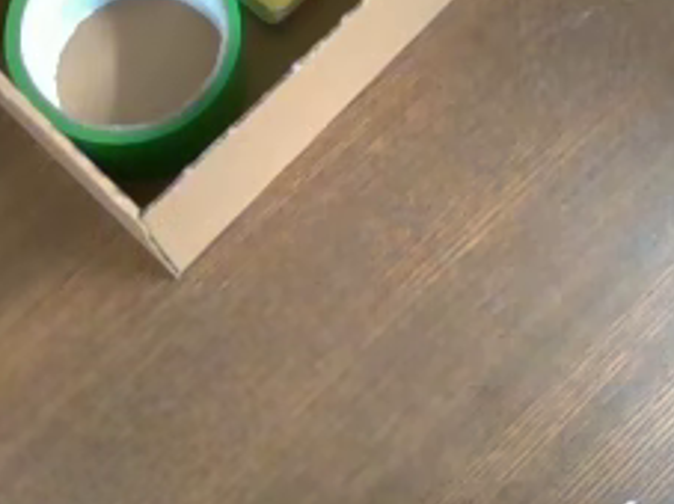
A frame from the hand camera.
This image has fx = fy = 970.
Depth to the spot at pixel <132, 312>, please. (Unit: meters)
0.389 m
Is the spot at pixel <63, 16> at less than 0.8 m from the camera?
yes
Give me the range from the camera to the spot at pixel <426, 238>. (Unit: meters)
0.399 m
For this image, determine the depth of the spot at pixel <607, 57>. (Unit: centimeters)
41.6 cm
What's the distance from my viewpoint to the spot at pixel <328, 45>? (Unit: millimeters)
318 mm
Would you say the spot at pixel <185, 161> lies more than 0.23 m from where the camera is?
yes
